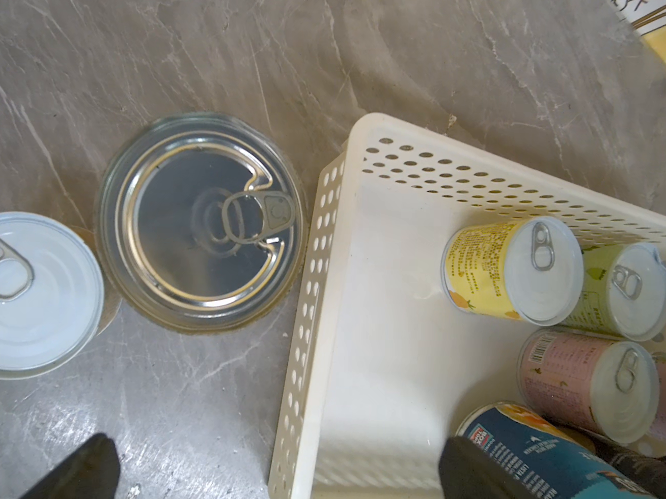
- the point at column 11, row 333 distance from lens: 138 millimeters
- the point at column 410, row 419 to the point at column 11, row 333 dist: 289 millimeters
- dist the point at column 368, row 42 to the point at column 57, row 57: 234 millimeters
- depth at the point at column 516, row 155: 366 millimeters
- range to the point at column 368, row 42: 300 millimeters
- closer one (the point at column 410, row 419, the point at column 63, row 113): The point at column 63, row 113
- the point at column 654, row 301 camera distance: 336 millimeters
